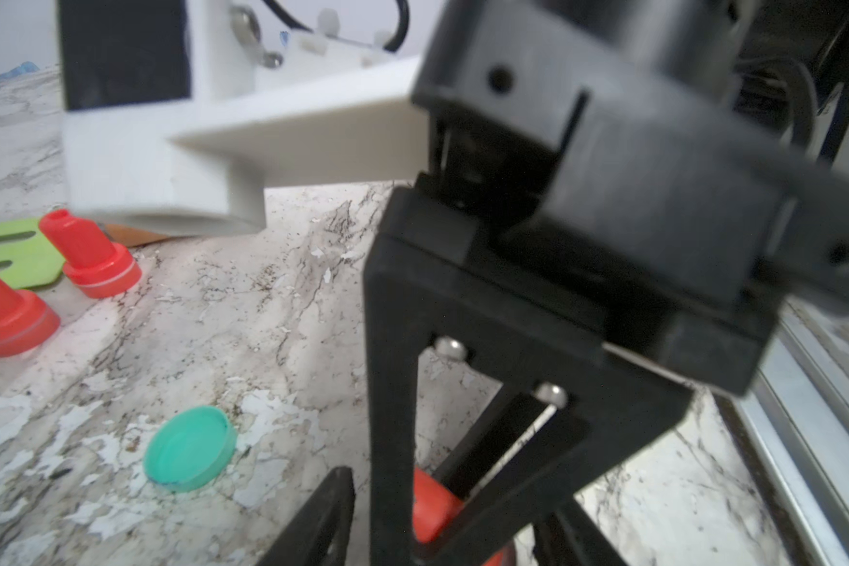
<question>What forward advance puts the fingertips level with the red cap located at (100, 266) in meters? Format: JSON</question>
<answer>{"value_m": 0.089}</answer>
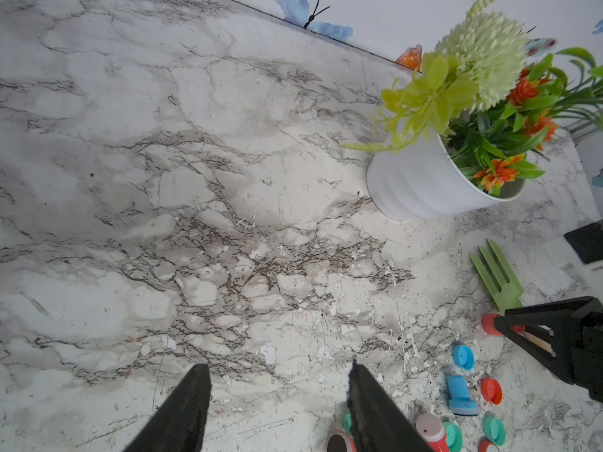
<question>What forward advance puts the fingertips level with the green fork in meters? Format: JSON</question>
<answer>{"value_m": 0.240}</answer>
